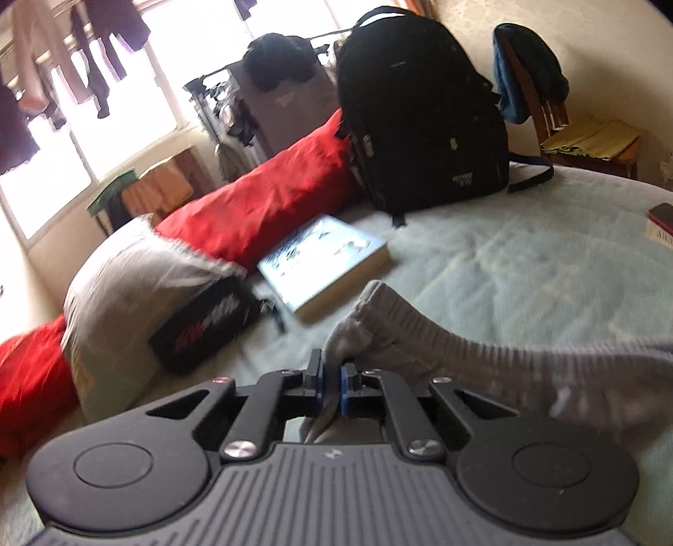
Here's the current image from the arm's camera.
Q: Is the spot at [277, 200] less than 1.6 meters out from the lens? Answer yes or no.
A: Yes.
Q: What's the depth of the spot at [452, 164] in this frame?
A: 0.558 meters.
Q: How far does the camera sit from the spot at [446, 197]?
A: 0.588 meters.
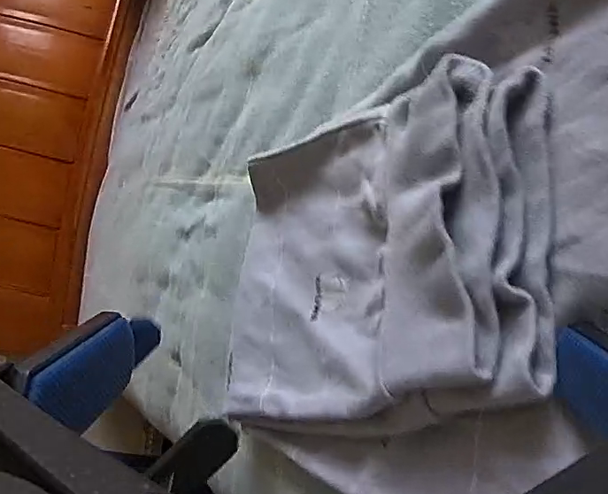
Q: Is the spot at [557, 380] less than 0.33 meters out from the lens? Answer yes or no.
A: Yes.
Q: What's the depth of the spot at [491, 352] in this frame?
A: 0.156 meters.
Q: How far does the camera sit from the spot at [25, 165]?
A: 1.146 meters.
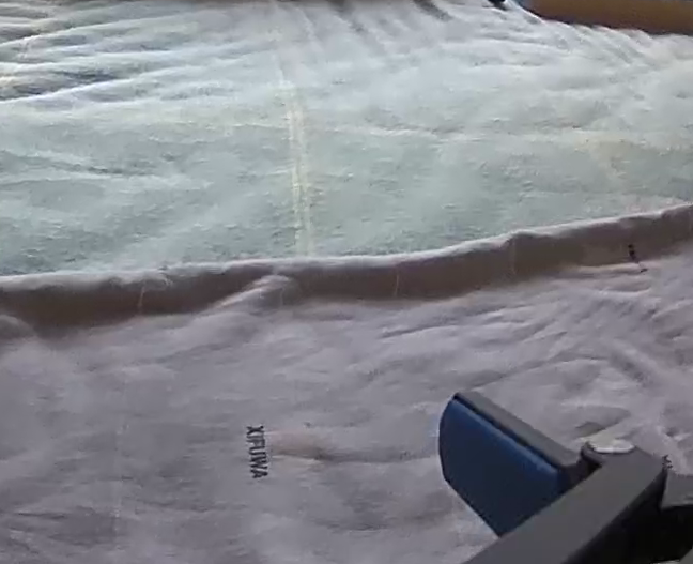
Q: Is the spot at [348, 472] less than 0.1 meters out from the lens? Answer yes or no.
A: No.
Q: What's the depth of the spot at [105, 219] in this frame?
A: 0.300 meters.
Q: How far does the camera sit from the spot at [311, 75]?
A: 0.460 meters.
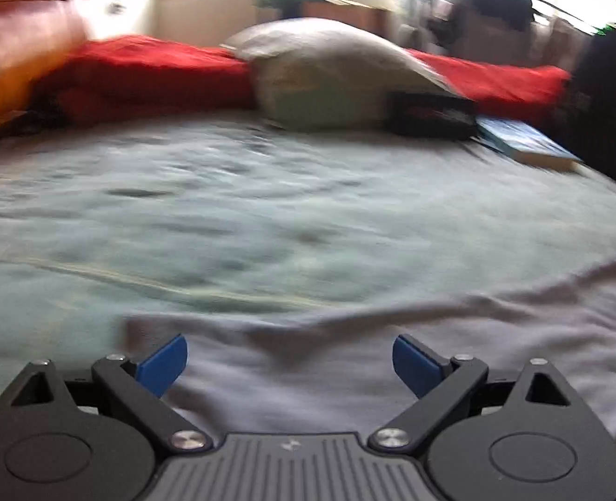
Q: Is the spot at [44, 370] less than 0.047 meters out from the lens? Answer yes or no.
A: No.
Q: What's the depth of the spot at [131, 78] in this frame?
A: 0.651 meters.
Q: How far does the camera sit from the spot at [163, 11]?
A: 1.877 meters.
